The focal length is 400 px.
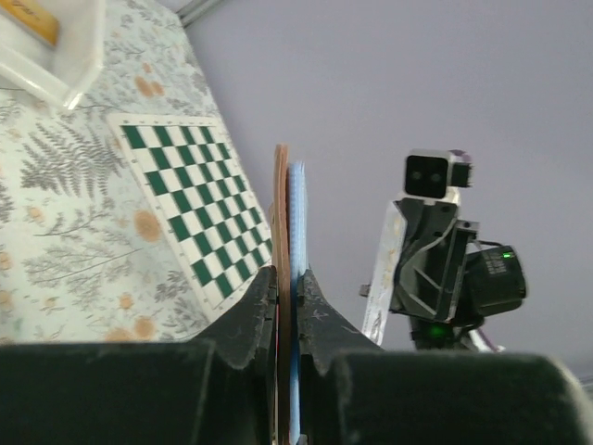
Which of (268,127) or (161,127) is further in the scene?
(268,127)

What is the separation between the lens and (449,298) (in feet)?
1.066

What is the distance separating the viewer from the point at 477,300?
0.396 meters

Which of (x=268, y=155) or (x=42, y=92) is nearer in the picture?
(x=42, y=92)

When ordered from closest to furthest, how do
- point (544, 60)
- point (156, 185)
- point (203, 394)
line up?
point (203, 394), point (156, 185), point (544, 60)

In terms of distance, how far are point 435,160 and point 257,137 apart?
586 millimetres

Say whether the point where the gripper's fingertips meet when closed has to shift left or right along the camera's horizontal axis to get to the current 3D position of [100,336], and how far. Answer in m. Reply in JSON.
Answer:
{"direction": "left", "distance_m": 0.197}

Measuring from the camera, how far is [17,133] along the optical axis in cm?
40.8

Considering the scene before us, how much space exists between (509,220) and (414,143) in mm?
234

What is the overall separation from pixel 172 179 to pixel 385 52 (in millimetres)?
492

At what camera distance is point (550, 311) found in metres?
0.763

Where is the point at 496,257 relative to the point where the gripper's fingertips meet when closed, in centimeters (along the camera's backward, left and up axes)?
(-24.8, -20.3, -1.4)

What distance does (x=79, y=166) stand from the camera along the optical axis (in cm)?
46.6

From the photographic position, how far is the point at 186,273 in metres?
0.565

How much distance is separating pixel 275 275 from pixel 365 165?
73.5 centimetres

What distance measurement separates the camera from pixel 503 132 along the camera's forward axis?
2.465 ft

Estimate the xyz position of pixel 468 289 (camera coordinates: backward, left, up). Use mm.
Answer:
(-401, -173, -68)

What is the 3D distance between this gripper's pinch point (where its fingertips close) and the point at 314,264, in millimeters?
752

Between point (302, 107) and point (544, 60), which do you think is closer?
point (544, 60)

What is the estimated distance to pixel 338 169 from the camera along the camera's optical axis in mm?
854

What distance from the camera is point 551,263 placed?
0.753 metres

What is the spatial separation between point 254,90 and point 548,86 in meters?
0.578

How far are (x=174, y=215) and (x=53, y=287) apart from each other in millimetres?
233

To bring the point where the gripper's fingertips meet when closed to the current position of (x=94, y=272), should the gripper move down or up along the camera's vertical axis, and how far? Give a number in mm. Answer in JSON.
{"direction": "down", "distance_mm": 33}

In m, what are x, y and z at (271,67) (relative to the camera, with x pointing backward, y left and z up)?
(-0.872, 0.056, 0.339)

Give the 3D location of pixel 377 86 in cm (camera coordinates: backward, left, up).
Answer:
(-81.0, -16.4, 27.5)

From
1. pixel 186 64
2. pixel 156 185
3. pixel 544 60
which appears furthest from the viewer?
pixel 186 64
